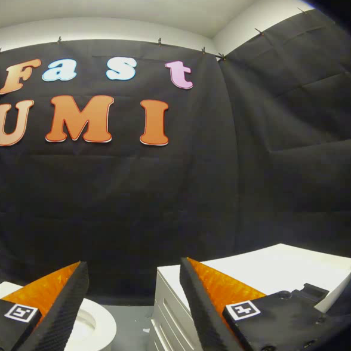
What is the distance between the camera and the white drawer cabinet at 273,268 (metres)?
0.495 metres.
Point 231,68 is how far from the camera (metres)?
1.268 metres.
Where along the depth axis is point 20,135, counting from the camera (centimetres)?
88.5 centimetres.
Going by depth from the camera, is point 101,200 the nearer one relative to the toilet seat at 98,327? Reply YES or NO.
NO.
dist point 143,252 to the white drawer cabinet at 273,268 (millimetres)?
788 millimetres.
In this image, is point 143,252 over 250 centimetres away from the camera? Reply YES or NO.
NO.
